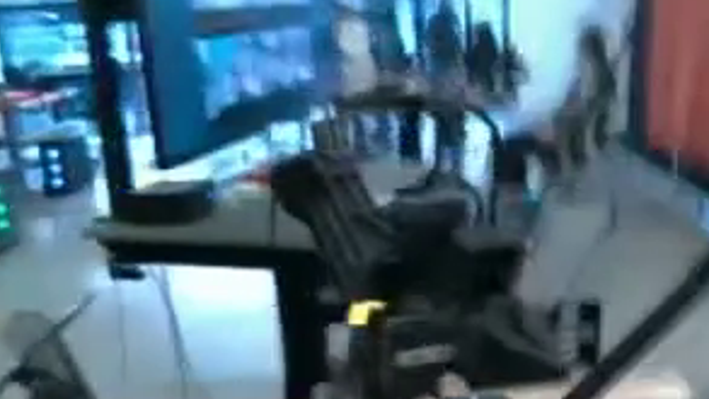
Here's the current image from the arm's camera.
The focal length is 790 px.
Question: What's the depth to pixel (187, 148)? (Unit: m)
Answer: 1.21 m

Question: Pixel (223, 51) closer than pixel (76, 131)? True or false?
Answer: true

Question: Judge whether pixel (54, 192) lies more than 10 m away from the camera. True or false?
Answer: false

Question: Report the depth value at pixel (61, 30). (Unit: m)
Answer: 4.87 m

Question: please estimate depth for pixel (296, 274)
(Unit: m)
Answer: 1.16 m

